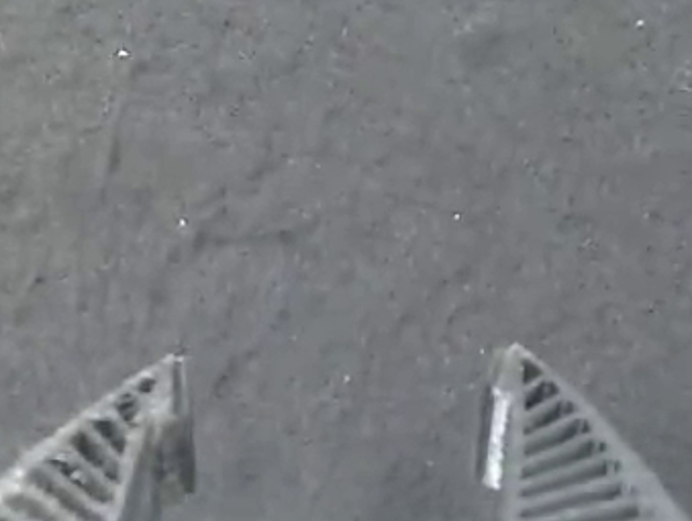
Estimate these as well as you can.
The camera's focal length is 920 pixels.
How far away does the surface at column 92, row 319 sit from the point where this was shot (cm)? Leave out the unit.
18
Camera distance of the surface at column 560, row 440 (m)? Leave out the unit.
0.12
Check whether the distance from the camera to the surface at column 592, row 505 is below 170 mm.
yes
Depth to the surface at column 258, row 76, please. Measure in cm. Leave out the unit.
21
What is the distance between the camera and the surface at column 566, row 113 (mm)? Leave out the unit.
212
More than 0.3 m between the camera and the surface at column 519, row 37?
no
